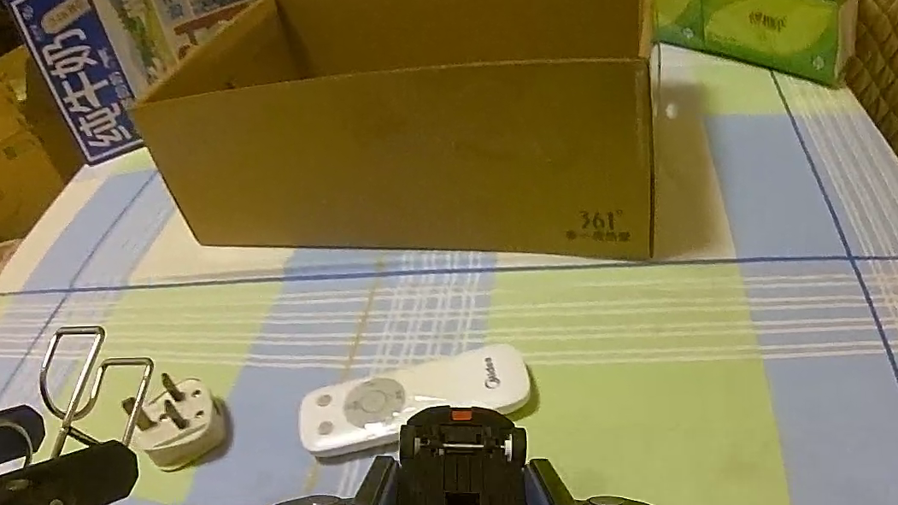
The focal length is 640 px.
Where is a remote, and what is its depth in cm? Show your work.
Position in the image: (356, 414)
Edge pixels: (299, 429), (527, 372)
Size in the image = √((527 − 299)² + (429 − 372)²) = 235 px
Actual size ≈ 11.5 cm
Distance = focal length × actual size / size in the image = 640 × 11.5 / 235 = 31.3 cm
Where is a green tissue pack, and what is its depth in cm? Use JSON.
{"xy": [764, 25], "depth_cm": 46.6}
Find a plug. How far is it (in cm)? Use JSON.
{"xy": [180, 425], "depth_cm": 30.8}
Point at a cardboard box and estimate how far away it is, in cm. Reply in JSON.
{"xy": [470, 106], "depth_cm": 31.3}
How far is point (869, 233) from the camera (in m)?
0.34
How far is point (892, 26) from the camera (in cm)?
53.4
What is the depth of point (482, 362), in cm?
31.3
